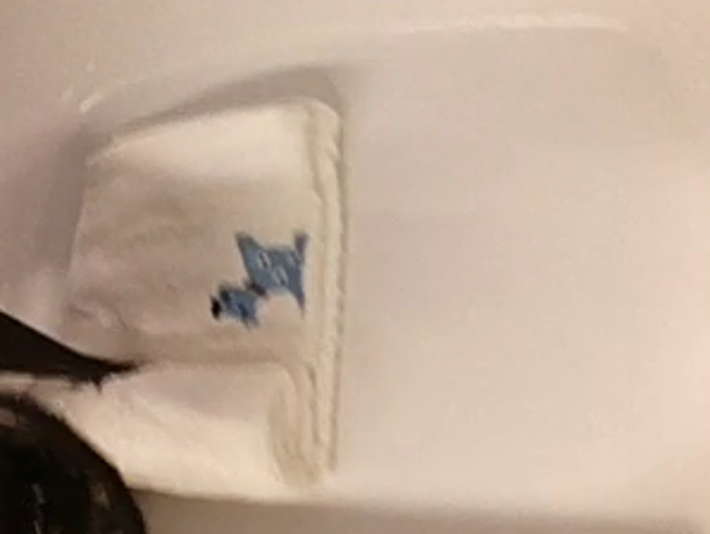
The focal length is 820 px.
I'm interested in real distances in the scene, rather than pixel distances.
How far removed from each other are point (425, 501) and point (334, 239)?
4.07 inches

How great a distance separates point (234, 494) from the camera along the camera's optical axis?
30.0cm

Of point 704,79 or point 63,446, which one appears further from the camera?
point 704,79

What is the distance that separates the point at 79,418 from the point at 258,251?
99 millimetres

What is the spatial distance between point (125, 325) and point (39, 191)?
77 millimetres

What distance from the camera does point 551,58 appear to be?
0.962ft

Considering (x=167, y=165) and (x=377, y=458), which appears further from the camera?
(x=167, y=165)

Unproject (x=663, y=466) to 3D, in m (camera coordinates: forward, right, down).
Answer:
(0.245, 0.099, 0.065)

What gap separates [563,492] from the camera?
0.842ft

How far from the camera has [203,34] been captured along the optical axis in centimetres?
34.3

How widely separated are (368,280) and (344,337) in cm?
2.3

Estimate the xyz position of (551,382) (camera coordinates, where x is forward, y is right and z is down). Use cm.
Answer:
(26.7, 6.6, 3.9)

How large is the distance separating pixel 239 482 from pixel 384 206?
11.7cm

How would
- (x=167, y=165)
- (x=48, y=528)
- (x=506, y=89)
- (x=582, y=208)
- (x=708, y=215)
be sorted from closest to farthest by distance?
(x=48, y=528), (x=708, y=215), (x=582, y=208), (x=506, y=89), (x=167, y=165)

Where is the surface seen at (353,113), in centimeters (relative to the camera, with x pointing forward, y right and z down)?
(32.4, -0.1, -6.2)

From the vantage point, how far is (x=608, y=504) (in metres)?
0.249

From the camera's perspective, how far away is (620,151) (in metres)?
0.274

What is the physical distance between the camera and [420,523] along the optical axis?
0.900ft

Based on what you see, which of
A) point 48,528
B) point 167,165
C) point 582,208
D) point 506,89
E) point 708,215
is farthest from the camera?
point 167,165

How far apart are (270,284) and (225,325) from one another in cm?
2.5

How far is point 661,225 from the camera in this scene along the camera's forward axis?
26.2 centimetres

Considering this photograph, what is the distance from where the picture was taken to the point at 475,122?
0.986ft
